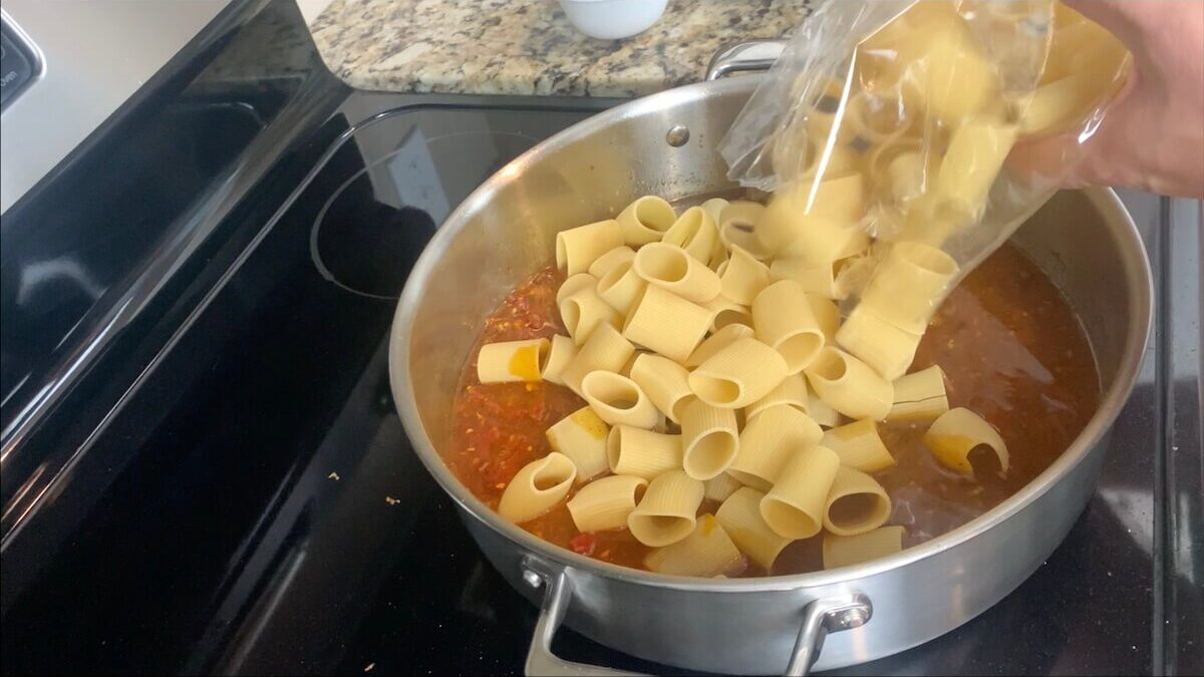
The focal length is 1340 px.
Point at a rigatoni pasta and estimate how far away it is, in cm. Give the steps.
Position in the image: (738, 375)
Endpoints: (691, 389), (784, 359)
Apparent span = √((784 − 691)² + (389 − 359)²) = 98 px
True span ≈ 4.3 cm
Depth = focal length × true span ÷ apparent span = 1340 × 4.3 ÷ 98 = 58.8 cm
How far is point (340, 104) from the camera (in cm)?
74.9
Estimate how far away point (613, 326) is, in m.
0.648
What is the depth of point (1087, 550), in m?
0.517
